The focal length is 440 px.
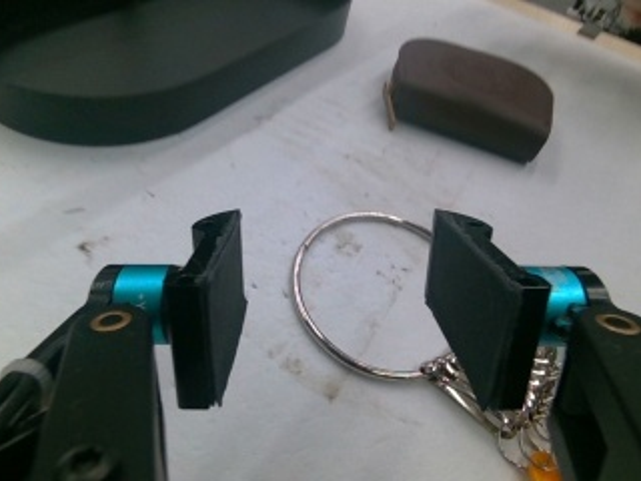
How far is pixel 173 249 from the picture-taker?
0.189 metres

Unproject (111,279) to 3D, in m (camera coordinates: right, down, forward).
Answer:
(-0.039, 0.007, 0.080)

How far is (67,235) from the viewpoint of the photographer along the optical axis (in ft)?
0.599

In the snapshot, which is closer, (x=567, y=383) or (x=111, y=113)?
(x=567, y=383)

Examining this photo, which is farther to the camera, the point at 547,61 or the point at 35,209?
the point at 547,61

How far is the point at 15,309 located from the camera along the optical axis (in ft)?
0.516

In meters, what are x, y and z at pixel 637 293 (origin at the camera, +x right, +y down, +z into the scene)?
(0.163, 0.027, 0.231)

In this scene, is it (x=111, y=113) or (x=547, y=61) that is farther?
(x=547, y=61)

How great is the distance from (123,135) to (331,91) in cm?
14.4

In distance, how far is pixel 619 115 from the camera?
362 mm

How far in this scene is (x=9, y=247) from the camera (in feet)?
0.568

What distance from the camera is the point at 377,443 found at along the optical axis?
0.507 feet

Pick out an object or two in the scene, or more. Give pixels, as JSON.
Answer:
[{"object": "large silver metal key ring", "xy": [363, 295]}]

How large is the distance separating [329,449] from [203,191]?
0.434ft

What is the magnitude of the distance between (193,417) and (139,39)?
0.862ft

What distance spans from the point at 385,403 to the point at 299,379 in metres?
0.034

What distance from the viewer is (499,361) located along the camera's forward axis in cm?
8.2

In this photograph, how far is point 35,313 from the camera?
15.8 centimetres
